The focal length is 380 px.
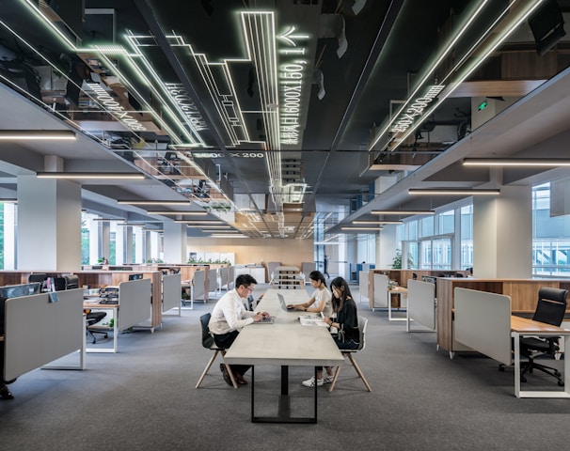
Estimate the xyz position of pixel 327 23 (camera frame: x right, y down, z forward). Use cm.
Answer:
(34, -159, 301)

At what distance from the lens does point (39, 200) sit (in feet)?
26.0

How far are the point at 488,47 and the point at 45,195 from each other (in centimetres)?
827

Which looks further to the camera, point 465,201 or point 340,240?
point 340,240

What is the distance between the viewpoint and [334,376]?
14.9 feet

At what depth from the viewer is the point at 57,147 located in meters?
7.05

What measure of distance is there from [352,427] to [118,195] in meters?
10.1

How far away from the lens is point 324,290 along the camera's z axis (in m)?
5.44

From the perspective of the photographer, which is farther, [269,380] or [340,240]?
[340,240]

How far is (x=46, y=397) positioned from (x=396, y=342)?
5.46 m

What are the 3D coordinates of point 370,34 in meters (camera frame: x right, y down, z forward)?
(0.75, -1.68, 3.34)

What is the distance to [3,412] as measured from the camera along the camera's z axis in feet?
12.2

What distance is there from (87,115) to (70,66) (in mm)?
1014

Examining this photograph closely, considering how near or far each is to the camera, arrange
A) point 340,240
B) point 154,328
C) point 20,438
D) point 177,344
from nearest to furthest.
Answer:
point 20,438, point 177,344, point 154,328, point 340,240

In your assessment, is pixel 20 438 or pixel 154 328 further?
pixel 154 328

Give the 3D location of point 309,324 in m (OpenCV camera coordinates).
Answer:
(0.27, 1.09, 4.18)

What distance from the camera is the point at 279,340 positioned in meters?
3.42

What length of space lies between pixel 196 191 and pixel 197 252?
16.4 m

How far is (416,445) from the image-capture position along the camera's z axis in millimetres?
3094

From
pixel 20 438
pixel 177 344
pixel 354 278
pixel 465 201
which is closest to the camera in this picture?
pixel 20 438

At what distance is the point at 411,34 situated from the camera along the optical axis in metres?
3.60

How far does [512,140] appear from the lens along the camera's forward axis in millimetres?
6102

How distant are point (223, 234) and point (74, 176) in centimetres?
1670
